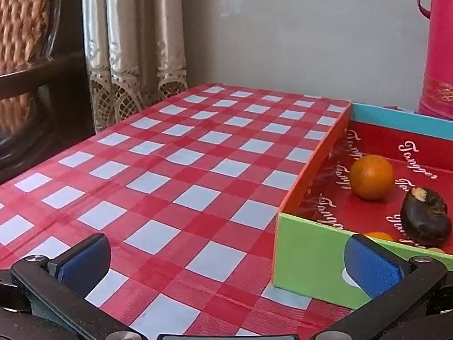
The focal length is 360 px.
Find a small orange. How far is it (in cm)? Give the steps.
Pixel: (371, 175)
Opposite edges: (371, 154), (371, 201)
Apparent size = 201 − 154 = 47 px
Real size ≈ 4.0 cm
Depth = focal length × real size ÷ apparent size = 360 × 4.0 ÷ 47 = 30.6 cm
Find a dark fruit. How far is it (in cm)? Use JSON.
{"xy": [426, 225], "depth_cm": 23.3}
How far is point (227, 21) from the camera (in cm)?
68.0
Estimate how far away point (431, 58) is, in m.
0.432
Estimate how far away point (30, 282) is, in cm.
7.7
